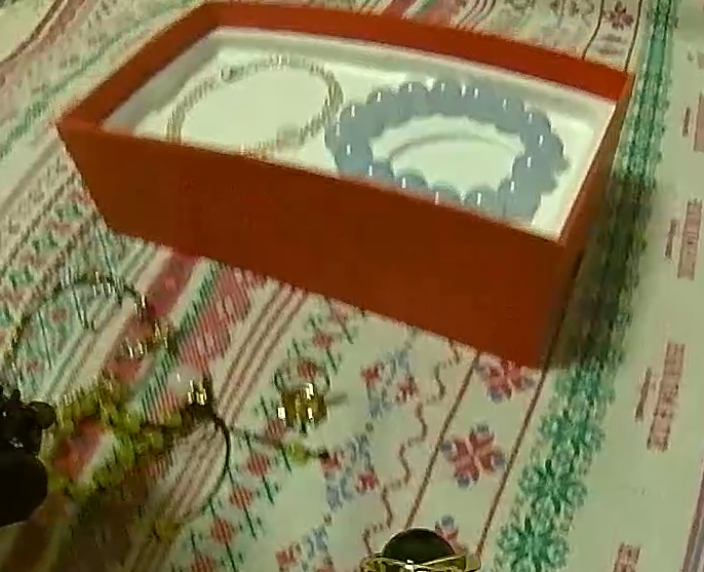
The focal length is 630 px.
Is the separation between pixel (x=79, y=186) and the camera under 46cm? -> yes
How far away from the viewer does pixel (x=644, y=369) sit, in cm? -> 17.7cm
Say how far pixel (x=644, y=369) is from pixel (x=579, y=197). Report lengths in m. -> 0.063m
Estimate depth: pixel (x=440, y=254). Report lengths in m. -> 0.167m
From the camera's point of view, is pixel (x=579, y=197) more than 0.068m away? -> yes
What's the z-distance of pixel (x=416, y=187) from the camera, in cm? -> 18.7cm
